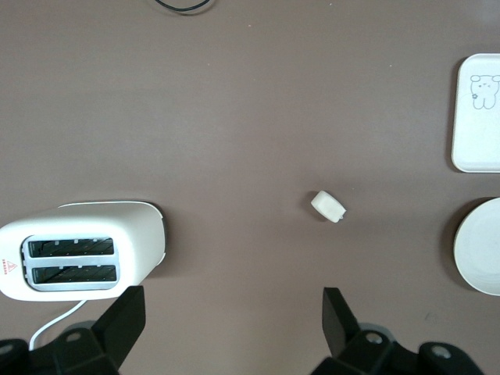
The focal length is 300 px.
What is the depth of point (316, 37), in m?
0.565
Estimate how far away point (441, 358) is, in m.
0.093
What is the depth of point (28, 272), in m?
0.457
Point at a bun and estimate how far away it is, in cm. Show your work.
Location: (330, 207)
Edge pixels: (314, 196), (342, 218)
Apparent span = sqrt((342 - 314)^2 + (218 - 196)^2) = 36 px
True span ≈ 6.5 cm
Depth = focal length * true span / apparent span = 300 * 6.5 / 36 = 54.2 cm
